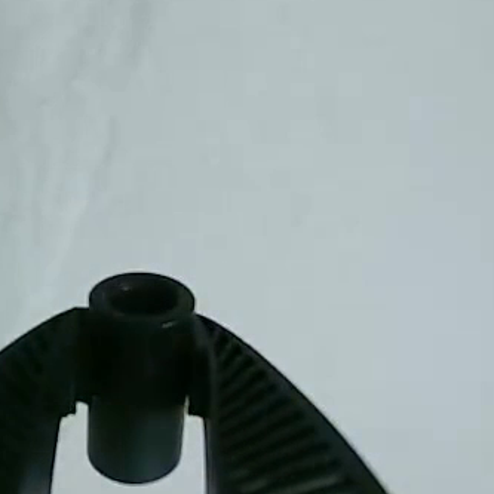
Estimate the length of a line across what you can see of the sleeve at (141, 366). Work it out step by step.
True size ≈ 4.2 cm
Edge pixels: (141, 273), (141, 482)
Size in the image = 482 - 273 = 209 px
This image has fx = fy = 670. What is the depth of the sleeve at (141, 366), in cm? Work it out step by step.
Distance from the camera = focal length × true size / size in the image = 670 × 4.2 / 209 = 13.5 cm
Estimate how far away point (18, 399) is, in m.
0.106
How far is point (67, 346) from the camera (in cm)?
12.4
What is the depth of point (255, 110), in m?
0.218
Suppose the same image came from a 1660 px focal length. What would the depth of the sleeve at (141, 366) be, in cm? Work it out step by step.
Distance from the camera = focal length × true size / size in the image = 1660 × 4.2 / 209 = 33.4 cm
